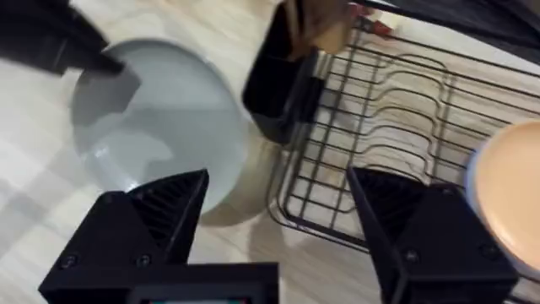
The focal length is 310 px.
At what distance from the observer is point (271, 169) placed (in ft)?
1.438

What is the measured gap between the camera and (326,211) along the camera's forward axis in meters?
0.415

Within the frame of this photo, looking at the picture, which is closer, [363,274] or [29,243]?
[363,274]

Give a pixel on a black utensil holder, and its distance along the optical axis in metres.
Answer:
[278, 80], 0.410 metres

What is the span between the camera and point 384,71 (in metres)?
0.470

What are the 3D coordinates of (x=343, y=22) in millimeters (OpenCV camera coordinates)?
(49, -88, 217)

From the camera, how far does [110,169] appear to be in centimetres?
30.5

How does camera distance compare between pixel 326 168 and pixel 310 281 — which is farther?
pixel 326 168

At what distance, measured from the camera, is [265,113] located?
0.417 metres

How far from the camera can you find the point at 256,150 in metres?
0.447

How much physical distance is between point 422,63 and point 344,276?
33.0 centimetres

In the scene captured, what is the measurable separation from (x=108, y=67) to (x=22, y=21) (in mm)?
58

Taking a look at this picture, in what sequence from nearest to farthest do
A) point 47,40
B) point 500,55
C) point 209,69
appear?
point 47,40 < point 209,69 < point 500,55

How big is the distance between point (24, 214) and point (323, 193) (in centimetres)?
42.7

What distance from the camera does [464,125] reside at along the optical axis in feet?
1.439

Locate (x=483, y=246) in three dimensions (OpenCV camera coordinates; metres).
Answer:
(0.080, 0.038, 0.117)

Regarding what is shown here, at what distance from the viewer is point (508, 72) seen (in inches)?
18.05

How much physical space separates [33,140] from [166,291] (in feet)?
1.652
